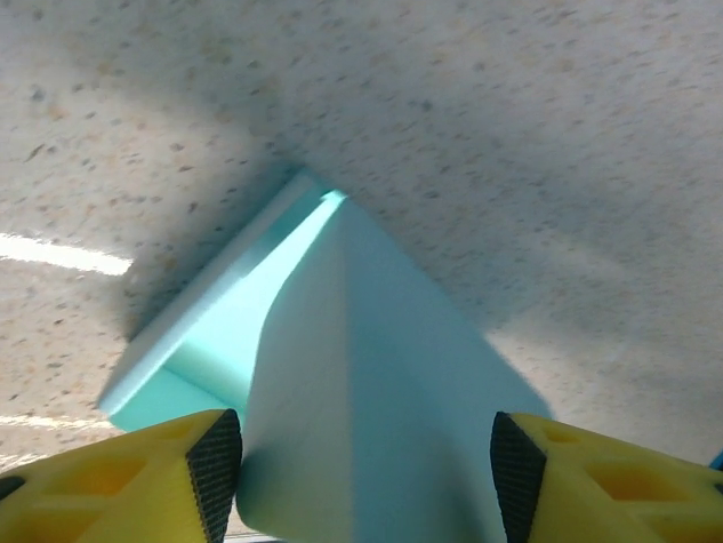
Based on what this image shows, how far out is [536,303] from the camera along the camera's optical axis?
0.260m

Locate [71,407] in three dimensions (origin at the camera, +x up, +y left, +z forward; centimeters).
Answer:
(-5.6, 11.9, 17.9)

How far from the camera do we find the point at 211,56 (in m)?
0.139

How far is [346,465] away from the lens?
81 millimetres

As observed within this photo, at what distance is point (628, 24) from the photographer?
19.1 cm

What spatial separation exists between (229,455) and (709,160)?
0.987 ft

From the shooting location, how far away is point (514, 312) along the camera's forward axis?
25.6 centimetres

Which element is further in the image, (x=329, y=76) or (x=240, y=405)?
(x=240, y=405)

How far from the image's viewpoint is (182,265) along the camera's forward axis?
6.64 inches

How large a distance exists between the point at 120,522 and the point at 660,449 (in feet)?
1.770

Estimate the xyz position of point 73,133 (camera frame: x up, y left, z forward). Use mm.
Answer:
(42, 89, 135)

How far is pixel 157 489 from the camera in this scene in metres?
0.061

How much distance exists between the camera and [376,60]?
158 mm

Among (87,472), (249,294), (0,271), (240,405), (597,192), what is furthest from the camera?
(597,192)

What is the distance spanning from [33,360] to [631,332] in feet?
1.150

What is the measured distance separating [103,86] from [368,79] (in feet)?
0.283

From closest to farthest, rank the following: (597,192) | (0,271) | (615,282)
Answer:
(0,271) < (597,192) < (615,282)

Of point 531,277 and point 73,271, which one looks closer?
point 73,271

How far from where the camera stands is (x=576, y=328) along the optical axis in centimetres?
28.8

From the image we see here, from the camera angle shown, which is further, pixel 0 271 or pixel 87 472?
pixel 0 271

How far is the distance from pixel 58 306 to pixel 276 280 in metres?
0.079

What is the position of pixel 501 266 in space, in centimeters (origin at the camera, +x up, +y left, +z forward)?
(0.2, -7.4, 23.4)

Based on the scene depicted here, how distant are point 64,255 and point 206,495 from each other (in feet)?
0.377
